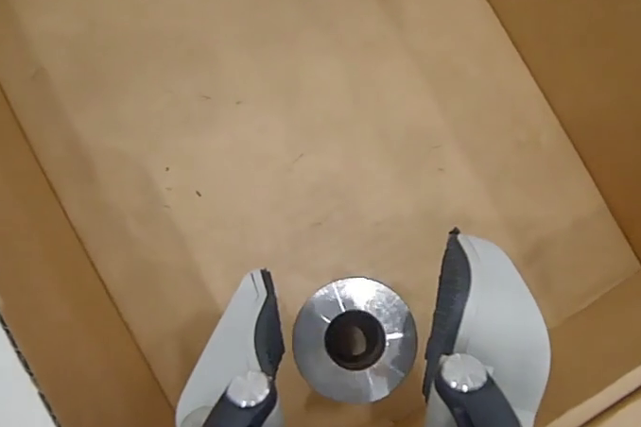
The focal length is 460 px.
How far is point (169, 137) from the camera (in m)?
0.18
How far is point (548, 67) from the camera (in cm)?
18.3
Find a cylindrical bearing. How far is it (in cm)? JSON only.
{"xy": [355, 331], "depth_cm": 13.4}
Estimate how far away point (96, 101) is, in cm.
18.1
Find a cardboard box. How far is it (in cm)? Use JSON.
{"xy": [178, 42], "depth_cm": 18.5}
